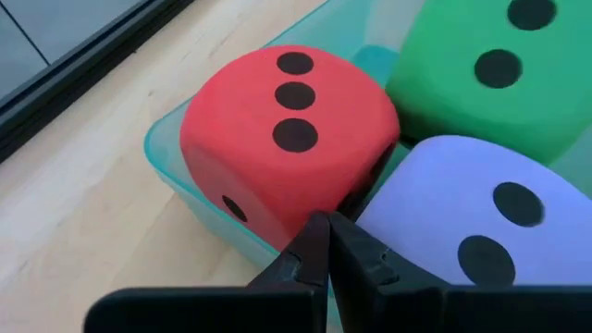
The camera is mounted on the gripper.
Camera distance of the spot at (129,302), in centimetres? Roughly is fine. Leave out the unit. 4
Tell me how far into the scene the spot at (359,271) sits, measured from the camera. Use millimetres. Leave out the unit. 67
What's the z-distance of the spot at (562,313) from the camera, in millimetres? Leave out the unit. 36
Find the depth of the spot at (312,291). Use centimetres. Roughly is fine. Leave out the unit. 4
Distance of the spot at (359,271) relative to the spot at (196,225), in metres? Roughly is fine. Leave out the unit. 0.13
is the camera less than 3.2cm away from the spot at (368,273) No.
